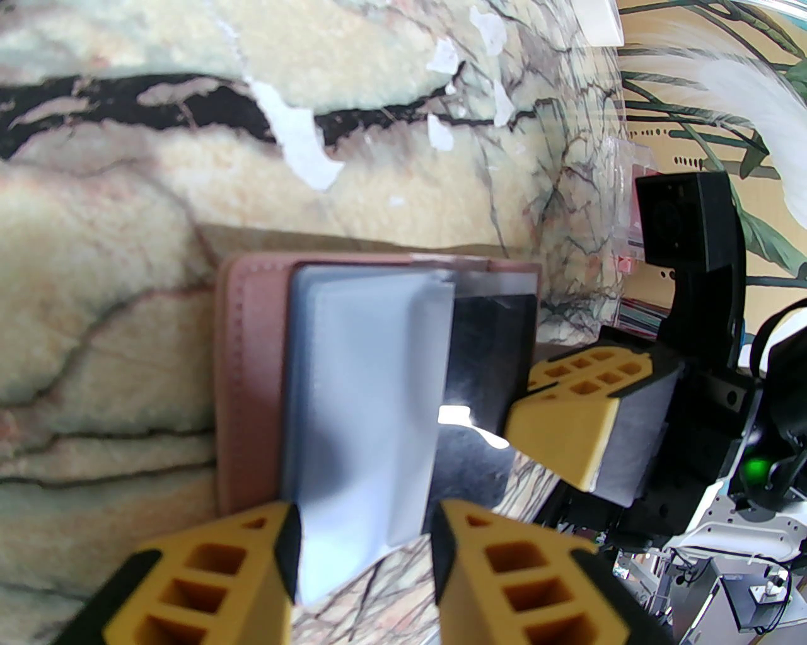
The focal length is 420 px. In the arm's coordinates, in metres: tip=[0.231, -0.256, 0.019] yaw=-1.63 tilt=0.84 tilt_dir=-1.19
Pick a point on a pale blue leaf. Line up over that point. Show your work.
Pale blue leaf: at (372, 378)
Where the gripper would land: (329, 496)
Gap right in the picture ≈ 0.012 m
Gap up in the picture ≈ 0.029 m
Picture right, in the arm's axes = (cos(yaw), sin(yaw)) = (cos(-1.63), sin(-1.63)) = (-0.059, -0.998)
Picture up, in the arm's axes = (-sin(yaw), cos(yaw)) = (0.998, -0.059)
Move = gap right × picture right + gap up × picture up = 0.012 × (-0.059, -0.998) + 0.029 × (0.998, -0.059) = (0.028, -0.014) m
Target = tip + move = (0.231, -0.256) + (0.028, -0.014) = (0.259, -0.270) m
Length of the move = √(0.028² + (-0.014)²) = 0.031 m
Lined up already (within 0.02 m)? 0.031 ≥ 0.02, so no
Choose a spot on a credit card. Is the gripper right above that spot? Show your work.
Credit card: at (484, 353)
Where the gripper would land: (329, 496)
Gap right in the picture ≈ 0.060 m
Gap up in the picture ≈ 0.027 m
Picture right, in the arm's axes = (cos(yaw), sin(yaw)) = (cos(-1.63), sin(-1.63)) = (-0.059, -0.998)
Picture up, in the arm's axes = (-sin(yaw), cos(yaw)) = (0.998, -0.059)
Move = gap right × picture right + gap up × picture up = 0.060 × (-0.059, -0.998) + 0.027 × (0.998, -0.059) = (0.023, -0.061) m
Target = tip + move = (0.231, -0.256) + (0.023, -0.061) = (0.254, -0.317) m
Length of the move = √(0.023² + (-0.061)²) = 0.065 m
Lined up (within 0.02 m)? 0.065 ≥ 0.02, so no
